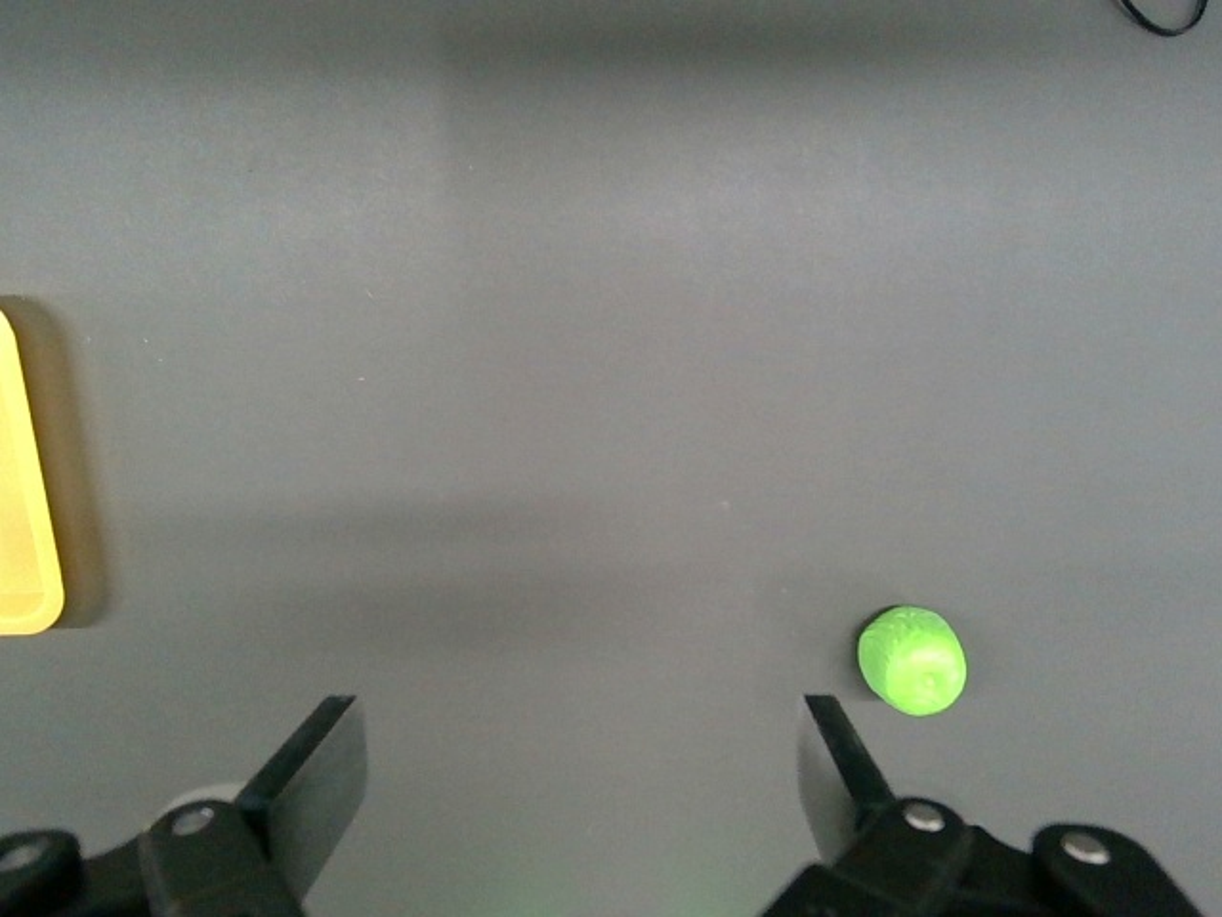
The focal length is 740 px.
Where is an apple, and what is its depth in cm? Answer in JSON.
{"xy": [913, 661], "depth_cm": 53.1}
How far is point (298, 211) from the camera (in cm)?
53.2
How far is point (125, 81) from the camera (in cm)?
51.4
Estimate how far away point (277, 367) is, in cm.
55.5
